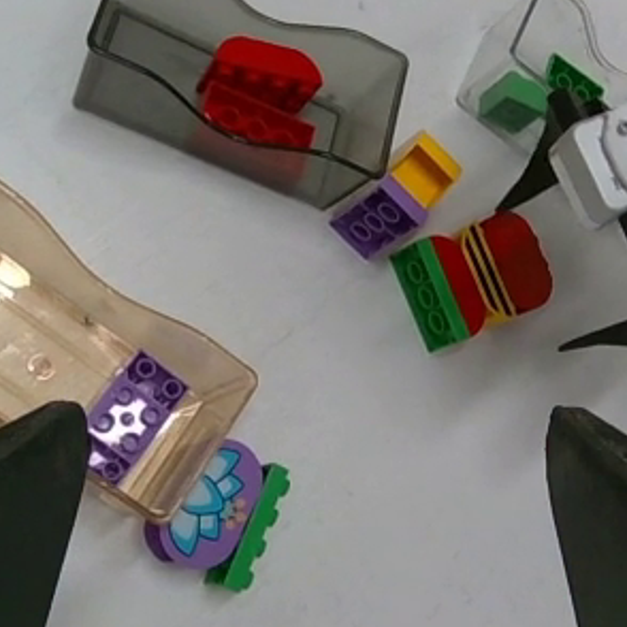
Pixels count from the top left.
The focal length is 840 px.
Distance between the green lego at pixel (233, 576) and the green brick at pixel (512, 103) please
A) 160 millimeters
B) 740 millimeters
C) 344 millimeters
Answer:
C
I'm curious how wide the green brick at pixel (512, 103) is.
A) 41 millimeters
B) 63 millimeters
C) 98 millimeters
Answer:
A
